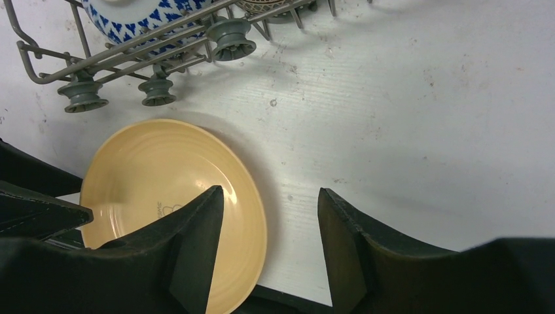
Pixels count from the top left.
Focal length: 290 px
### To move the tan plate at (162, 159) toward the frame edge it is already nearest, should the wrist yaw left or right?
Right

### Of two statements, 'the blue-white bowl at (120, 16) is left of the centre' and 'the blue-white bowl at (120, 16) is right of the centre', which is true, the second or the first?
The first

